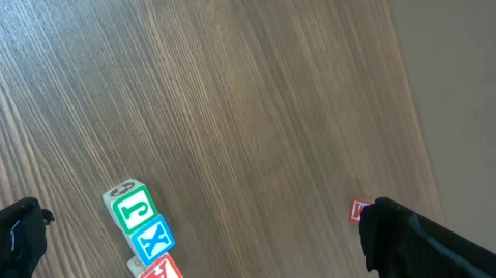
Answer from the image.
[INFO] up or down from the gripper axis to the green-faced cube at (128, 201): down
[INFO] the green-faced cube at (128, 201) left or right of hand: left
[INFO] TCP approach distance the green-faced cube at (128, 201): 4.9 inches
